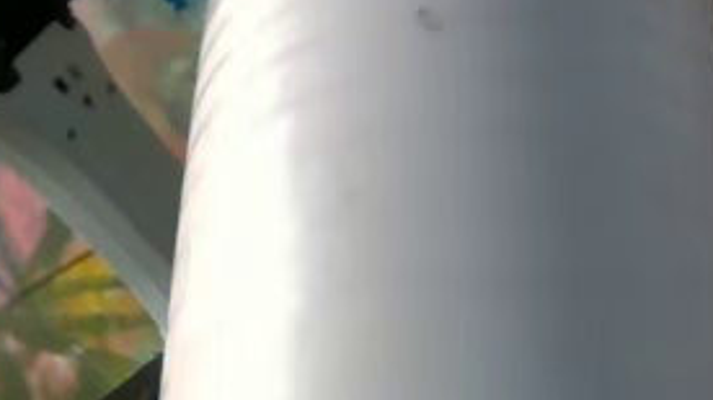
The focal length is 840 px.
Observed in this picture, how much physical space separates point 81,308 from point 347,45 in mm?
1400

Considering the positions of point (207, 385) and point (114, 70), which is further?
point (114, 70)

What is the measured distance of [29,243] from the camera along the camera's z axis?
52.37 inches

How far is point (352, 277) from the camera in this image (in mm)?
72

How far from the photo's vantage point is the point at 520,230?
0.071 meters

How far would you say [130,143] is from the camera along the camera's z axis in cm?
43.1

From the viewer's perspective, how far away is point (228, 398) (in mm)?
75

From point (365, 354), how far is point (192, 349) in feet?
0.067

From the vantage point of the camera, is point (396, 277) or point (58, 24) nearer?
point (396, 277)

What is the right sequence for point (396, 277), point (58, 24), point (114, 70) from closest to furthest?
point (396, 277) → point (58, 24) → point (114, 70)

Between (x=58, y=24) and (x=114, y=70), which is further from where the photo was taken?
(x=114, y=70)

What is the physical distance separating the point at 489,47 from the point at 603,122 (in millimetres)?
13

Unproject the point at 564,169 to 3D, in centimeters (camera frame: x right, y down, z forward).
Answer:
(1.9, -0.3, 7.3)

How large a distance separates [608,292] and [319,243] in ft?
0.083

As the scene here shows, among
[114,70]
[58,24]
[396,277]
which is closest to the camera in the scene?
[396,277]

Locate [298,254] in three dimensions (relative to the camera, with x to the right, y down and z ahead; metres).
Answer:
(-0.005, 0.005, 0.076)

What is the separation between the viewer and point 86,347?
57.17 inches

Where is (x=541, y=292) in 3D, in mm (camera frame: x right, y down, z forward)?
(15, 8, 69)

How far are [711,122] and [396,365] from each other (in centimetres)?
4.4

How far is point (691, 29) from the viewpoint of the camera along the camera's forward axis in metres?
0.089

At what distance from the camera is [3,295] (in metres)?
1.398

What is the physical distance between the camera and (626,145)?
0.077 m
